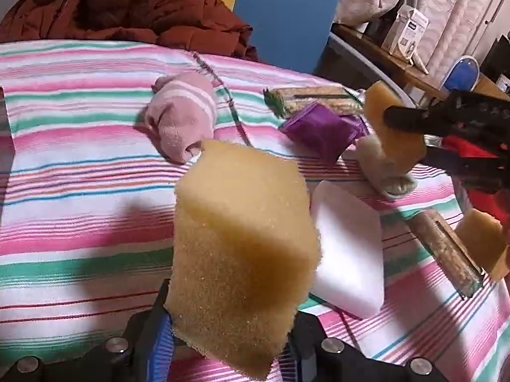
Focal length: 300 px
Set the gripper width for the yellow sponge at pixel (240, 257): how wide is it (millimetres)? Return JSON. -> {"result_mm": 39}
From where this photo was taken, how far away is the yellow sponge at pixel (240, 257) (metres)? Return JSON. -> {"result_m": 0.073}
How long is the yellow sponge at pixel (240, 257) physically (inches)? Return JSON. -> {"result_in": 2.9}
